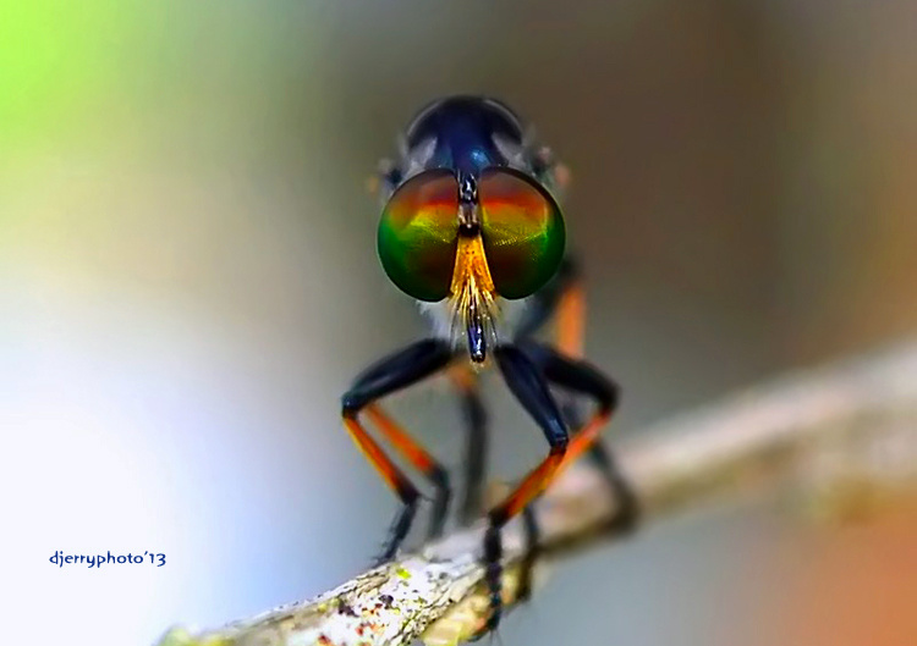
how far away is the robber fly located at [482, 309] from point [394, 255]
2 millimetres
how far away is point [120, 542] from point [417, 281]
10 millimetres
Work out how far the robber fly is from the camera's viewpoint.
35 millimetres
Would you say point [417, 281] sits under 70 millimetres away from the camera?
yes
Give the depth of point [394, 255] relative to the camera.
35 millimetres
